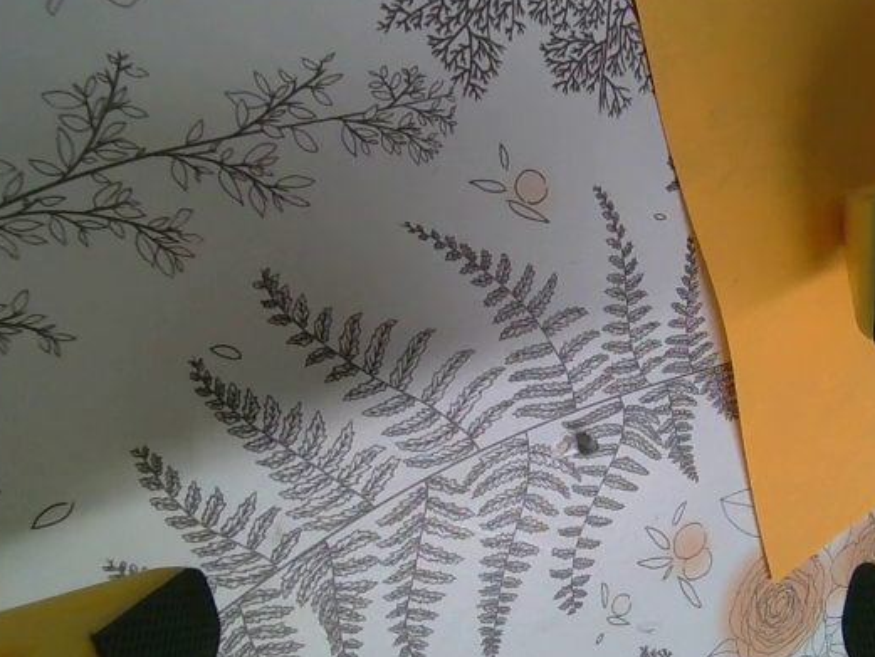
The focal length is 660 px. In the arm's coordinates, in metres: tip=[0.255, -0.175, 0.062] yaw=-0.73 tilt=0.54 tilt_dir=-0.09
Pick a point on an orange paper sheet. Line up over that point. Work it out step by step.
Orange paper sheet: pixel (820, 76)
Where the gripper would land: (426, 491)
Offset right in the picture ≈ 0.107 m
Offset up in the picture ≈ 0.093 m
Picture right, in the arm's axes = (cos(yaw), sin(yaw)) = (cos(-0.73), sin(-0.73)) = (0.745, -0.667)
Picture up, in the arm's axes = (-sin(yaw), cos(yaw)) = (0.667, 0.745)
Move = offset right × picture right + offset up × picture up = 0.107 × (0.745, -0.667) + 0.093 × (0.667, 0.745) = (0.142, -0.002) m
Goal = tip + move = (0.255, -0.175) + (0.142, -0.002) = (0.397, -0.177) m
Distance to move = √(0.142² + (-0.002)²) = 0.142 m
Already lined up (within 0.02 m)? 0.142 ≥ 0.02, so no
